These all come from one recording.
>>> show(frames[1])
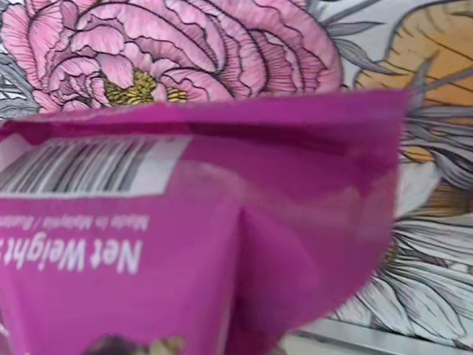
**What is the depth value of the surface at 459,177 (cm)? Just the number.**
40

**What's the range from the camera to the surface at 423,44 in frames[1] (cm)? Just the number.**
33

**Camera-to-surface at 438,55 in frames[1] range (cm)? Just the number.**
34

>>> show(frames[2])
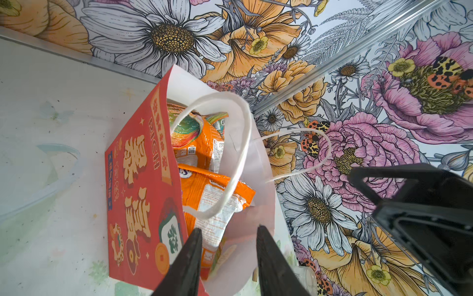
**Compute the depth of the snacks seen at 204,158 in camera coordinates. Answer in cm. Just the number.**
25

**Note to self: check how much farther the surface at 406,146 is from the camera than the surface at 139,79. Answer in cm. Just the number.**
8

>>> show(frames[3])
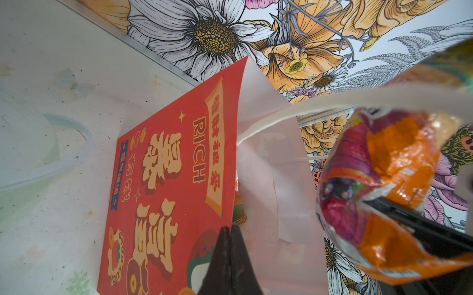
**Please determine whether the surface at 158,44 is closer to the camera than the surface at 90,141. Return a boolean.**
false

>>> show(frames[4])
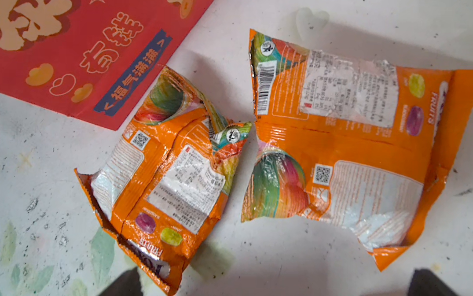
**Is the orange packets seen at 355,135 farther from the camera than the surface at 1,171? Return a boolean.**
false

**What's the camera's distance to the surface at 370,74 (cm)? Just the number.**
17

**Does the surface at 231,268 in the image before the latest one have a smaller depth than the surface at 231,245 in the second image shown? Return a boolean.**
true

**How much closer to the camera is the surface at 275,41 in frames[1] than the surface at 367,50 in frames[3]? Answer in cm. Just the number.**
11

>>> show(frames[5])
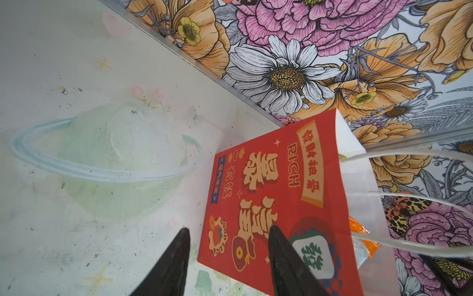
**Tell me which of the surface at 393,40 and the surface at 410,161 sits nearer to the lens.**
surface at 393,40

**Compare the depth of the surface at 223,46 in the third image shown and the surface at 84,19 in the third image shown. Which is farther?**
surface at 223,46 in the third image shown

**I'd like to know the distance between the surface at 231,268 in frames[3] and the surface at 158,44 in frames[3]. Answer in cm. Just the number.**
46

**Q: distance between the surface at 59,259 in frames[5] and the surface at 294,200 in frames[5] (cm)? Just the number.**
31

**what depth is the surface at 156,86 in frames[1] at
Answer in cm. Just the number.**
42

